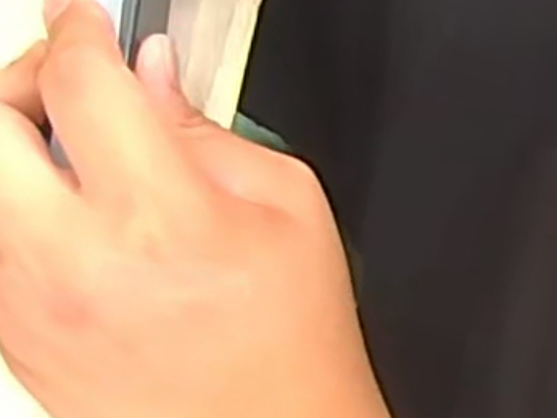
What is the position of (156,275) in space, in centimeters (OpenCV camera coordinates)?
(-2.8, 1.5, 24.5)

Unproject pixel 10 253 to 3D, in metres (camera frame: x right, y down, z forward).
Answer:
(-0.063, 0.011, 0.254)

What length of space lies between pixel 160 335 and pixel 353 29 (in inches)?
11.00

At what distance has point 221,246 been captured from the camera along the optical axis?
0.251 meters

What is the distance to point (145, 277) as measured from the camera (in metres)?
0.246

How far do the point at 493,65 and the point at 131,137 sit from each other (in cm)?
27.9

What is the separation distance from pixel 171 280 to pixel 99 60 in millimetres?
58

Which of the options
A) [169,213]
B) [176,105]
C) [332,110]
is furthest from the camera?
[332,110]

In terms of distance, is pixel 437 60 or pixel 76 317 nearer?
pixel 76 317

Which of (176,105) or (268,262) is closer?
(268,262)

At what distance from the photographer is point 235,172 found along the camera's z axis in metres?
0.290

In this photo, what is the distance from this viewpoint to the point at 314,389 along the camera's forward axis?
10.42 inches

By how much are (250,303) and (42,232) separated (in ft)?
0.168

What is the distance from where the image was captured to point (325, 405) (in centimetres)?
26.5

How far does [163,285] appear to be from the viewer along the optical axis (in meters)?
0.246

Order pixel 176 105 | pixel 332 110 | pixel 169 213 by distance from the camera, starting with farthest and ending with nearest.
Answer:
pixel 332 110, pixel 176 105, pixel 169 213

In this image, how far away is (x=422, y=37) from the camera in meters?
0.499

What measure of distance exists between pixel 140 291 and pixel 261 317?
3.1cm

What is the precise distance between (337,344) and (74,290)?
0.225 ft

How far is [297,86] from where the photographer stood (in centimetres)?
49.4

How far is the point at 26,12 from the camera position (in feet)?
1.150

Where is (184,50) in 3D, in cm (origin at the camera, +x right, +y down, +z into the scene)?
(-3.0, -5.0, 33.9)
